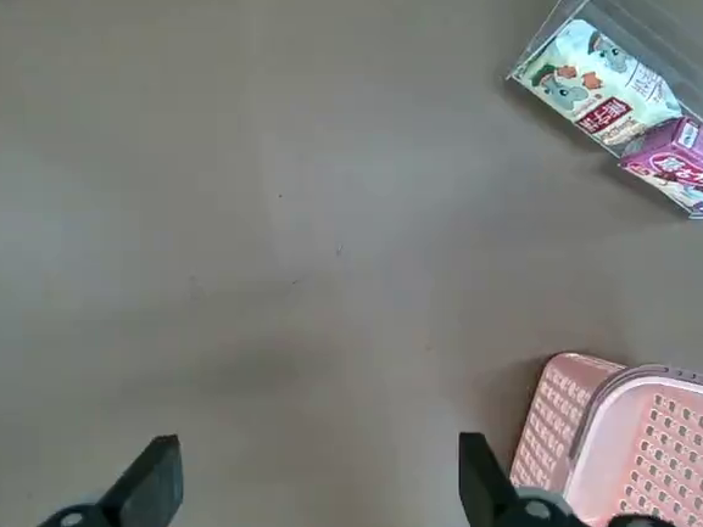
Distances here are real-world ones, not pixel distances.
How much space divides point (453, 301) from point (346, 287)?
143 mm

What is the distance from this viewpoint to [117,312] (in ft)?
1.98

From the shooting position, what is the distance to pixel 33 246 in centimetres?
59.3

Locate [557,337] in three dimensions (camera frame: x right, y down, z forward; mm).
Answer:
(279, 101, 635)

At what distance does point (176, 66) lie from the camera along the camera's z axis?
1.917ft

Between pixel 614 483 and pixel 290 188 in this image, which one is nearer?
pixel 290 188

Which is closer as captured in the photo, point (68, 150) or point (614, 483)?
point (68, 150)

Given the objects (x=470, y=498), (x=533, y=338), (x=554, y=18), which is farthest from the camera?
(x=533, y=338)

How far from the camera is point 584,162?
618 mm

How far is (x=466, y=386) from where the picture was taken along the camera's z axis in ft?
2.08

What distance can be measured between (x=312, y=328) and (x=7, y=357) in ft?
1.30

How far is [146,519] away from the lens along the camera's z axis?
116mm

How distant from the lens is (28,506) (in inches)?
24.35

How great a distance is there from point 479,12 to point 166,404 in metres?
0.65

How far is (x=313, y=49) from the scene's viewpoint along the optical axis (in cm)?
59.1

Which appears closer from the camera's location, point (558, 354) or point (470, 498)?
point (470, 498)

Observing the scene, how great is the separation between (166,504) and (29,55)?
2.125 ft

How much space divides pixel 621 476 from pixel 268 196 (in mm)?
616

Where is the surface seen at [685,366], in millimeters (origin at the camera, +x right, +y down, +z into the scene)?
(463, 144, 647)

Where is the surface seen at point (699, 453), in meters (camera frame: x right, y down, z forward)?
(0.414, 0.226, 0.553)

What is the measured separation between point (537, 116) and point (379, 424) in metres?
0.46

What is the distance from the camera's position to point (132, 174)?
0.59 m

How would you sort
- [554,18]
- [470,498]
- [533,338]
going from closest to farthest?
[470,498]
[554,18]
[533,338]
